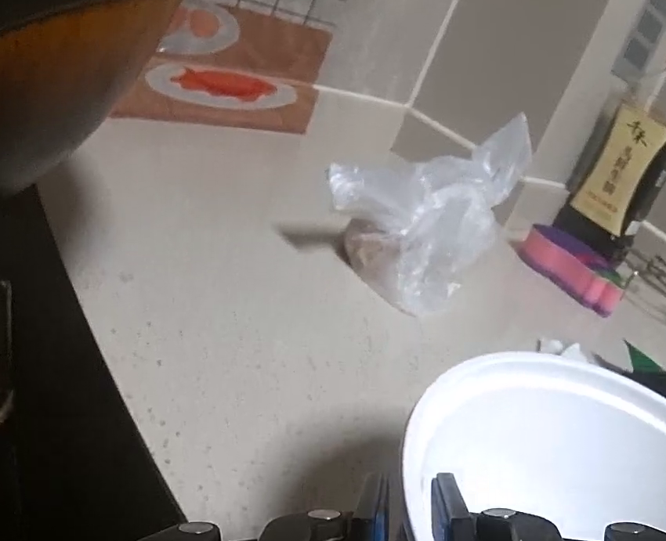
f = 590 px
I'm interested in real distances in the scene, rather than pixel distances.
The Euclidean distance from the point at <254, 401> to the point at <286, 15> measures 44.4 cm.
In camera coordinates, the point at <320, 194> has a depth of 49.2 cm.
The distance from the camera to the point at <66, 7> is 10.5 cm.
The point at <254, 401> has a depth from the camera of 24.5 cm.
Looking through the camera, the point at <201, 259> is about 33.6 cm away.
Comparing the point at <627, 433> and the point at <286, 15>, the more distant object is the point at <286, 15>.
